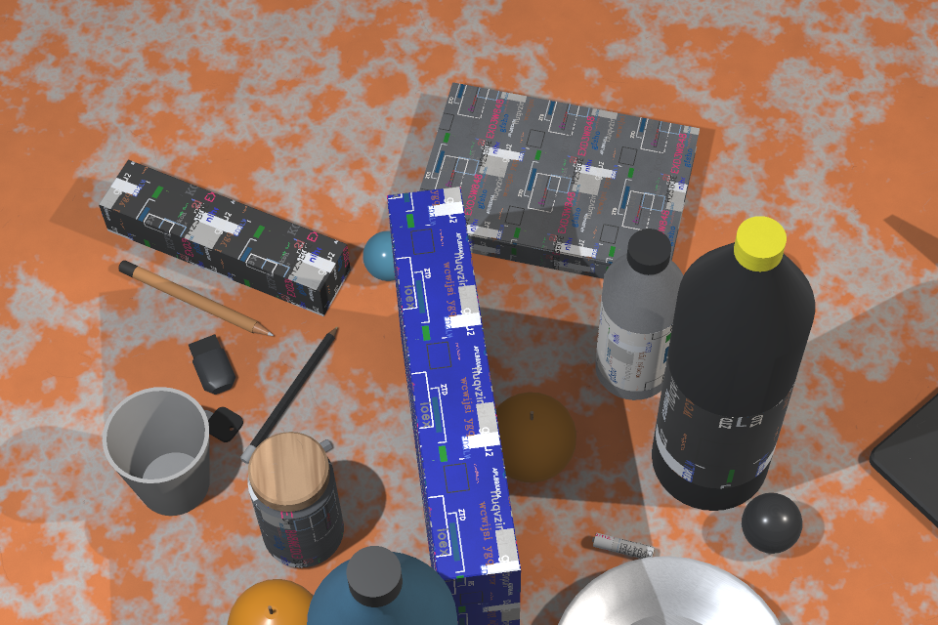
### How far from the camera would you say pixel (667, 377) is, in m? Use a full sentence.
By my estimate, pixel (667, 377) is 1.24 m from the camera.

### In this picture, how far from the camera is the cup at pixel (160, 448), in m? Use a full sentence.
The camera is separated from the cup at pixel (160, 448) by 1.36 m.

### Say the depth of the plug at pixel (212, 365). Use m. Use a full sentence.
The plug at pixel (212, 365) lies at roughly 1.39 m from the camera.

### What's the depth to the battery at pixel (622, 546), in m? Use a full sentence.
The camera is separated from the battery at pixel (622, 546) by 1.32 m.

